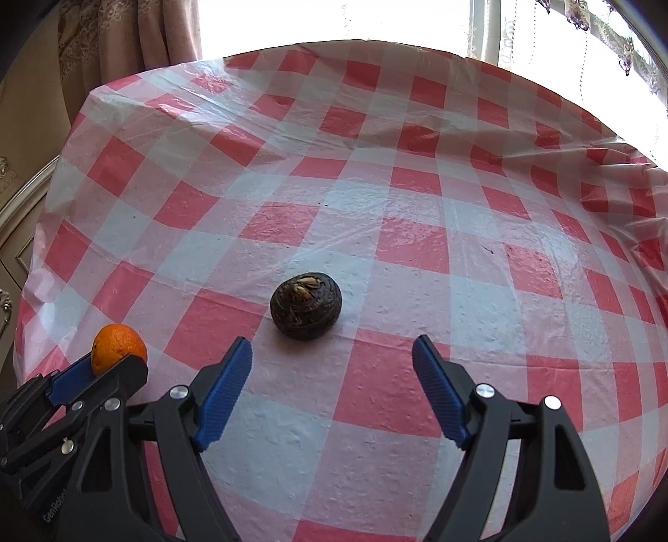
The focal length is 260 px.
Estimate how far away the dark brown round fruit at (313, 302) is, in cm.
14.2
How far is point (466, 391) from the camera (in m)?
0.073
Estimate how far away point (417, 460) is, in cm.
9.6
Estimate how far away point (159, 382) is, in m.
0.121
